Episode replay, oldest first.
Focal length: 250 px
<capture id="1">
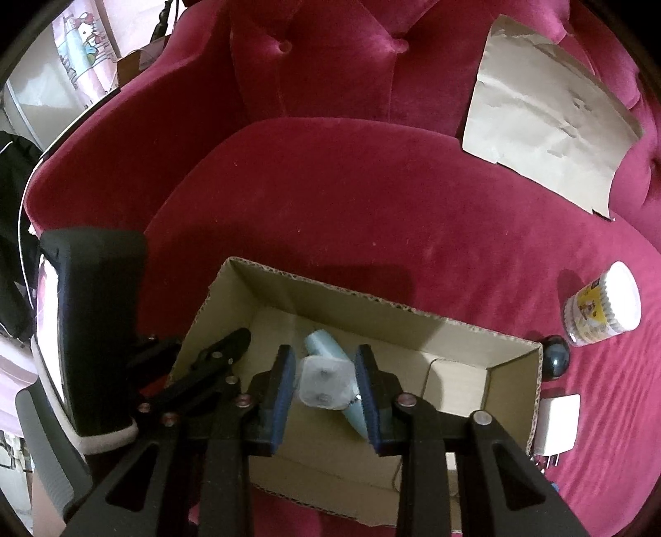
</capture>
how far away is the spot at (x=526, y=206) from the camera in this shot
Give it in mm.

roughly 225 mm

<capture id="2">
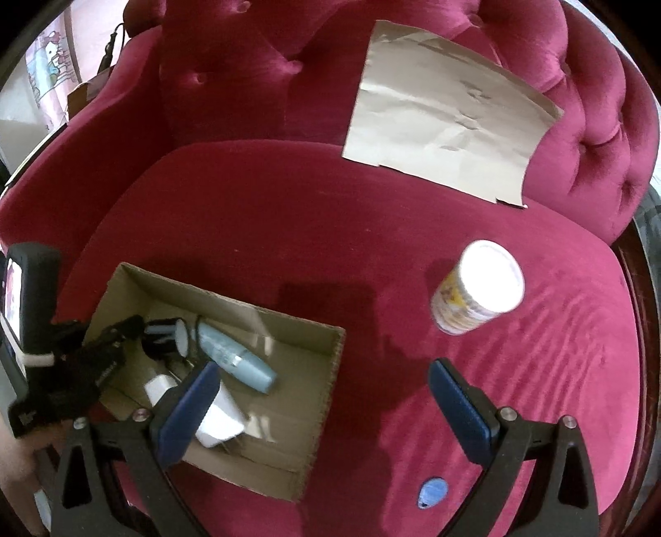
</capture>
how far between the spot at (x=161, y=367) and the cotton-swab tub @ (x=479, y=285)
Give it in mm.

roughly 285 mm

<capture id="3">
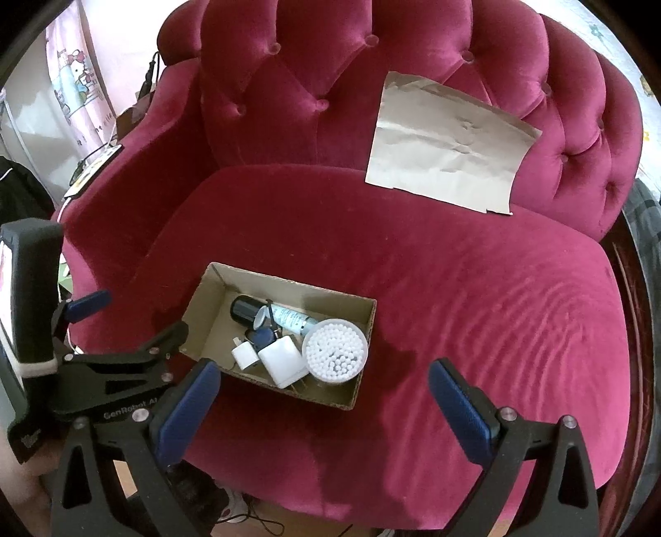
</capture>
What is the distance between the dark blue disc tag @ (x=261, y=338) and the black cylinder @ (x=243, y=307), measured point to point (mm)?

roughly 43 mm

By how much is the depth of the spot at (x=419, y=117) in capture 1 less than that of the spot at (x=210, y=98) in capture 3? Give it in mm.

105 mm

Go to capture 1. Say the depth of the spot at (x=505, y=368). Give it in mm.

roughly 142 mm

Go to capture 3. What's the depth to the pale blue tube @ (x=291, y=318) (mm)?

roughly 302 mm

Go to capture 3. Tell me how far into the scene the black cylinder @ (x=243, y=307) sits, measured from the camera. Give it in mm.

roughly 298 mm

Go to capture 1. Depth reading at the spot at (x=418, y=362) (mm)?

roughly 175 mm

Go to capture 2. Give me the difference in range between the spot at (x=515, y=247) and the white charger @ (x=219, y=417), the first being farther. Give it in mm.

roughly 114 mm

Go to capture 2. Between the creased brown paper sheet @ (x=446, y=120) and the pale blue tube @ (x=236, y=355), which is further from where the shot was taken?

the creased brown paper sheet

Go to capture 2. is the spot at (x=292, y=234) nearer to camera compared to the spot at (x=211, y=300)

no

